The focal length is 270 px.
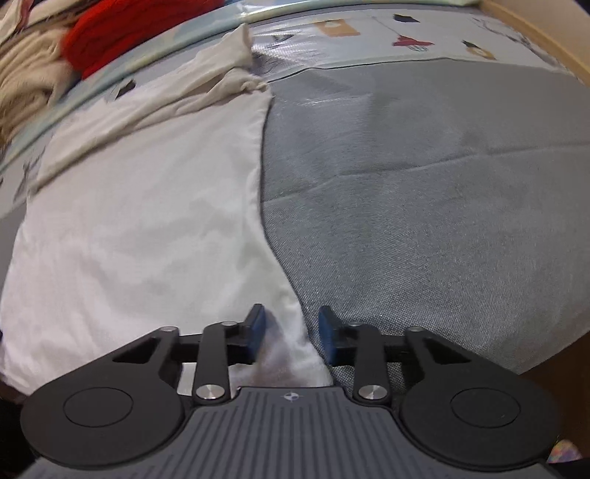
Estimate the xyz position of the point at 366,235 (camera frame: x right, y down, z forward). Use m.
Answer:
(0.048, -0.008, 0.177)

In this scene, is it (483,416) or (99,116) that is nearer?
(483,416)

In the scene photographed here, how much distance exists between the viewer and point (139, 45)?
1.927 feet

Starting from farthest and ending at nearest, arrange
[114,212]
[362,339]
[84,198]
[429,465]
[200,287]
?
1. [84,198]
2. [114,212]
3. [200,287]
4. [362,339]
5. [429,465]

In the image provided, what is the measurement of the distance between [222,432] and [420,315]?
13.5 cm

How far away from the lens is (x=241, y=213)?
0.651 ft

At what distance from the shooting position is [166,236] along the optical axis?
0.204 meters

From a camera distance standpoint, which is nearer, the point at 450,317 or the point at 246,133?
the point at 450,317

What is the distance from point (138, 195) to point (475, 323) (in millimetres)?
296

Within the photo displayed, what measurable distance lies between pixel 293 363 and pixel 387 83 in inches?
11.71

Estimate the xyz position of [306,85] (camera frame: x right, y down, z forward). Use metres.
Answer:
(0.015, -0.186, 0.279)

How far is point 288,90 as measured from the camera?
0.912ft

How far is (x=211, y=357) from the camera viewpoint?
7.3cm

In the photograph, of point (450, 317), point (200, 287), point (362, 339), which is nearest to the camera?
point (362, 339)

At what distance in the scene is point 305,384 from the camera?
0.122 meters

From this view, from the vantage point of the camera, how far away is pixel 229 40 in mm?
290

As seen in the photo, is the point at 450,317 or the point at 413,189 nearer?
the point at 450,317

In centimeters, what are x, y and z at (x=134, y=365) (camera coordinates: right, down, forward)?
(-4.3, 3.2, 6.1)

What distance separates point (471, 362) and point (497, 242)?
0.139 m

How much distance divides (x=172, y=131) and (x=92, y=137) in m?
0.164

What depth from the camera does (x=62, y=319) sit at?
183 mm

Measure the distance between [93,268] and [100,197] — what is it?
0.324 ft

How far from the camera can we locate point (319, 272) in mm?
170
